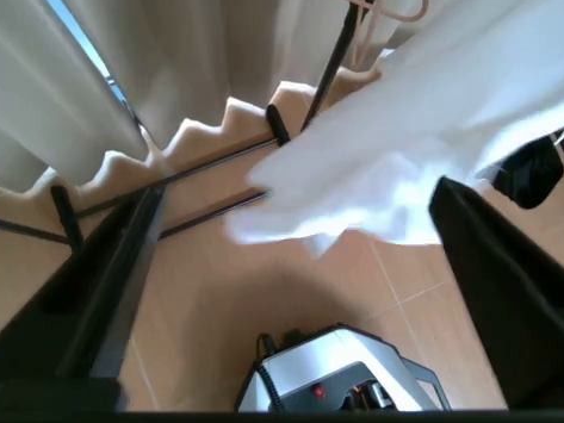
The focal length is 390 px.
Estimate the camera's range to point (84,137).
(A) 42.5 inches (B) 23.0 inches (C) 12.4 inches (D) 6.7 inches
(A)
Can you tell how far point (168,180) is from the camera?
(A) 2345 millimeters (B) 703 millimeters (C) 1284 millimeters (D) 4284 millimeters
(C)
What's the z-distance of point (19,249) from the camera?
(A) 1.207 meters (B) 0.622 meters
(A)
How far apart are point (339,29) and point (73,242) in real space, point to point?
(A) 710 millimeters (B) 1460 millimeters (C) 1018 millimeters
(C)
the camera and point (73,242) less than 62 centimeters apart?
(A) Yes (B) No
(B)
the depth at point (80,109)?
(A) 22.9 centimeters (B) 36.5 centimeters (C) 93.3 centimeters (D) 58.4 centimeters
(C)
